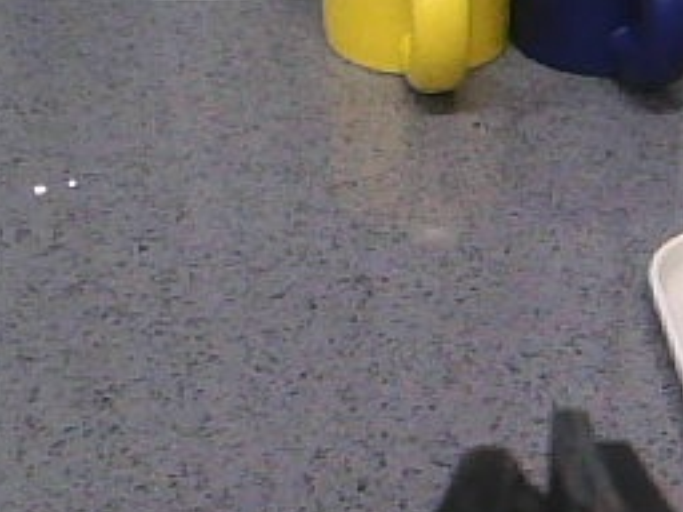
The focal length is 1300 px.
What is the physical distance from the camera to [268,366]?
0.419 meters

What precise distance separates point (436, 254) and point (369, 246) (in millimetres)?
24

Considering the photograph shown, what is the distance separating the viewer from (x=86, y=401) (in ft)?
1.340

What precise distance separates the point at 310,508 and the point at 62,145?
0.774ft

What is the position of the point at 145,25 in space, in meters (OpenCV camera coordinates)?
(-0.092, -0.110, 0.643)

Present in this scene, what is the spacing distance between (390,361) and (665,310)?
0.090 m

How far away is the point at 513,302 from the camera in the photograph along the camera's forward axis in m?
0.442

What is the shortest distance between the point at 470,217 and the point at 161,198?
0.116 meters

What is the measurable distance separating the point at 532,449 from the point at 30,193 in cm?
23.1

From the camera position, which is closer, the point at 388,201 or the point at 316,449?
the point at 316,449

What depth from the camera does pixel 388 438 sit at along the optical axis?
1.271 ft

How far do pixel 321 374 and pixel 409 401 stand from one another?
1.20 inches

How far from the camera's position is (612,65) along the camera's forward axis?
0.581m

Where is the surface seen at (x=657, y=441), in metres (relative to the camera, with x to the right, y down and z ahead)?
(0.093, 0.055, 0.380)

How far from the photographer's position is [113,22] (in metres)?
0.646

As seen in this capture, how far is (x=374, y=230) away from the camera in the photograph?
484mm

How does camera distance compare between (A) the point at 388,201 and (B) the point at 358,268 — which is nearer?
(B) the point at 358,268

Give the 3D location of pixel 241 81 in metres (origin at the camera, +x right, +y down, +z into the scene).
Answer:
(-0.043, -0.077, 0.591)

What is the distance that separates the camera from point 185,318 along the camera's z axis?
17.43 inches

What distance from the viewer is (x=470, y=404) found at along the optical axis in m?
0.398

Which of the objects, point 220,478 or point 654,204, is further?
point 654,204

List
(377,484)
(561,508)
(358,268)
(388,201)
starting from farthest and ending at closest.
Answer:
1. (388,201)
2. (358,268)
3. (377,484)
4. (561,508)

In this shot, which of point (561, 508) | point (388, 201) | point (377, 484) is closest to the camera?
point (561, 508)
